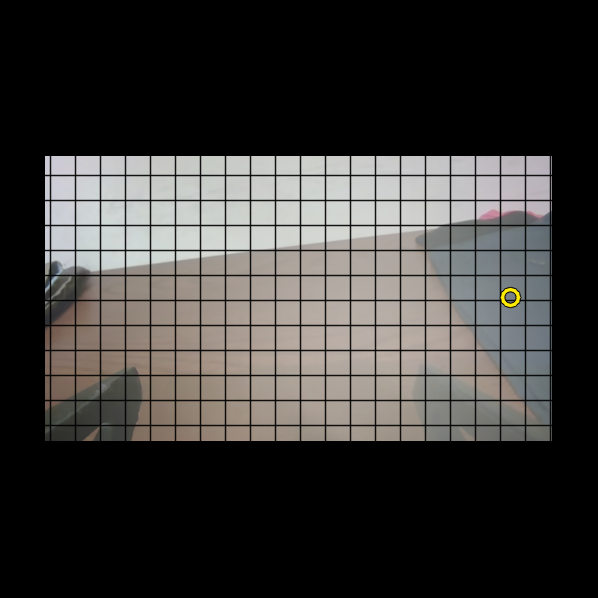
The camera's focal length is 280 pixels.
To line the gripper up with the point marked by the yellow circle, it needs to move 28.1 cm right.
